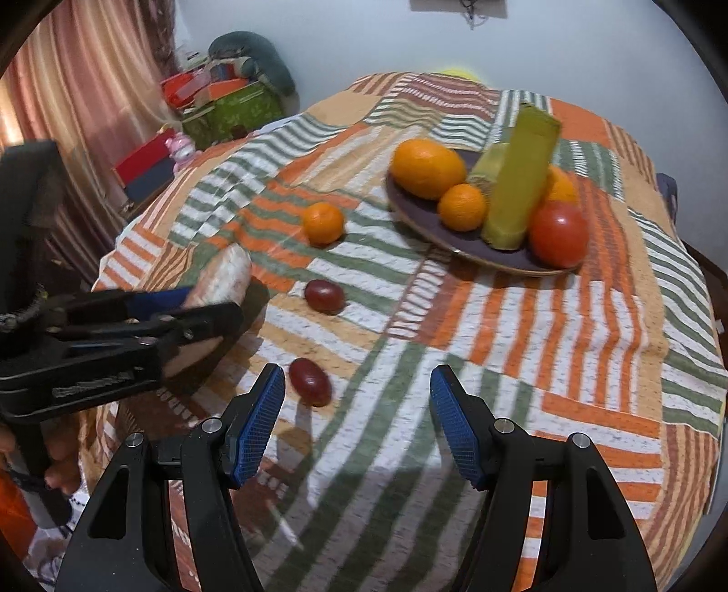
Prompt: Distance between the spot at <414, 379> and the spot at <433, 156> please
In cm, please. A rough figure will do.
Response: Roughly 16 cm.

Prompt: Next, the distance between the spot at <447, 343> and the spot at <474, 169>. In cm, please. A rough figure will do.
Response: Roughly 16 cm.

Prompt: I'd like the distance from the camera to the spot at <359, 142>. In cm, please. A rough figure will do.
Response: Roughly 32 cm.

Prompt: Would you say the spot at <447, 343> lies more than 30 cm from where the camera is? Yes or no?
Response: No.

Prompt: From the camera's point of view, which is nearer: the spot at <474, 169> or the spot at <328, 293>?
Response: The spot at <328, 293>.

